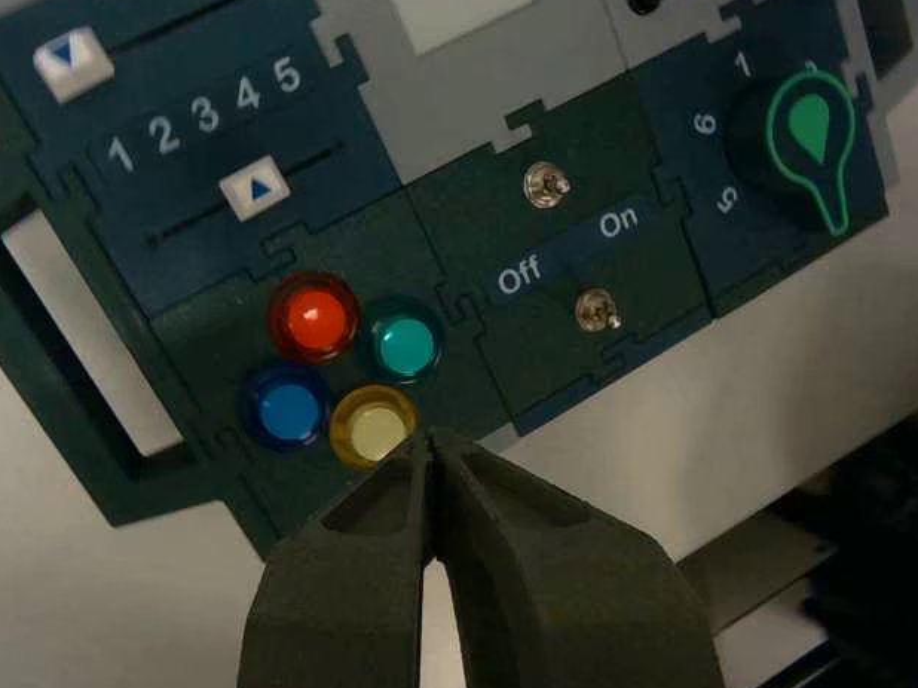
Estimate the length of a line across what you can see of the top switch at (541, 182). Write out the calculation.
Actual size ~ 1.8 cm
Opposite edges: (527, 169), (561, 202)
Apparent size = sqrt((561 - 527)**2 + (202 - 169)**2) = 47 px
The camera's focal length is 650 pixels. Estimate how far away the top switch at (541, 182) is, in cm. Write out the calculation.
Distance = focal length * actual size / apparent size = 650 * 1.8 / 47 = 24.9 cm
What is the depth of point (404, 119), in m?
0.22
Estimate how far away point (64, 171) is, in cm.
19.9
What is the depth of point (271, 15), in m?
0.21
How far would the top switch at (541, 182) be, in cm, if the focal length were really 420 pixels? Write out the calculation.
Distance = focal length * actual size / apparent size = 420 * 1.8 / 47 = 16.1 cm
